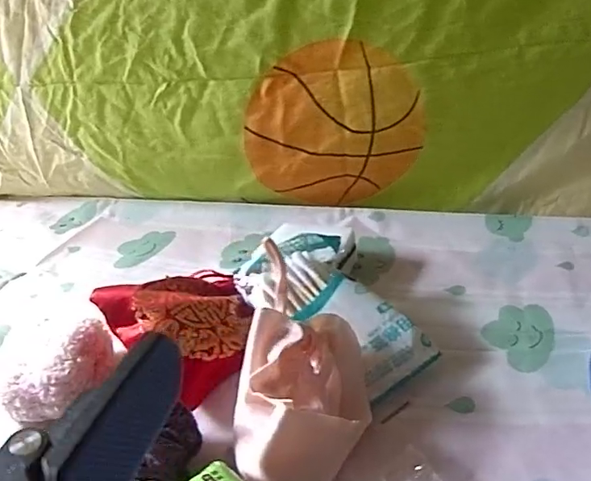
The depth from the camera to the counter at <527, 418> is 207 millimeters.
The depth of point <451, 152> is 378 millimeters.
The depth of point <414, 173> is 397 millimeters.
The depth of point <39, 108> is 439 millimeters.
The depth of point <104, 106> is 417 millimeters.
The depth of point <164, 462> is 178 millimeters.
